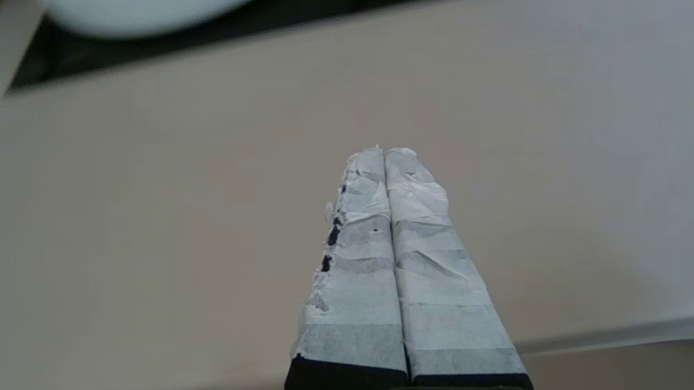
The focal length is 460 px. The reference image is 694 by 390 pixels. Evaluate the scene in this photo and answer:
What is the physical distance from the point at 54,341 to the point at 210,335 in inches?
3.73

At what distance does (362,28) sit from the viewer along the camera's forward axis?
0.36 m

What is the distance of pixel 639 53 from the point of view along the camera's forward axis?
0.30m

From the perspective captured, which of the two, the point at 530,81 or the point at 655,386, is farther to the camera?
the point at 530,81

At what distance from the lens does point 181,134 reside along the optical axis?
331 millimetres

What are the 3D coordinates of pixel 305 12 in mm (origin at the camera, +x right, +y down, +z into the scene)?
(-35, -155, 386)

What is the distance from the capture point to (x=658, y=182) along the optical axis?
242 mm

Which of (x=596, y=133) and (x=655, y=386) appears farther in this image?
(x=596, y=133)

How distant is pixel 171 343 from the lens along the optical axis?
0.24 metres

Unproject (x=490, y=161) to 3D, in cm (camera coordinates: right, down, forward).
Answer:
(8.6, -2.0, 27.0)

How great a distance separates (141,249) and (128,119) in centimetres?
12.5

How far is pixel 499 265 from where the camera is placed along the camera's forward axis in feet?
0.76

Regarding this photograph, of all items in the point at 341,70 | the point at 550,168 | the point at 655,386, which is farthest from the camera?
the point at 341,70

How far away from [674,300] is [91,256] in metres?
0.32

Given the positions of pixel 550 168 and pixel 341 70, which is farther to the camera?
pixel 341 70

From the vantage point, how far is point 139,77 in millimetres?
378

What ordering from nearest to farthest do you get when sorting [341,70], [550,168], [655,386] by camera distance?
[655,386] < [550,168] < [341,70]

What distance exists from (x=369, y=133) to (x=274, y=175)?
6.7 cm

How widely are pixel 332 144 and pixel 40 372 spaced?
21.1 centimetres

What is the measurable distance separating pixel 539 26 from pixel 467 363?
0.32 meters

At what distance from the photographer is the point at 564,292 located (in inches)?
8.57

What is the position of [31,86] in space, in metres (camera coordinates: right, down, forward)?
(-0.281, -0.097, 0.401)

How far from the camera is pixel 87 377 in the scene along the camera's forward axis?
238 mm
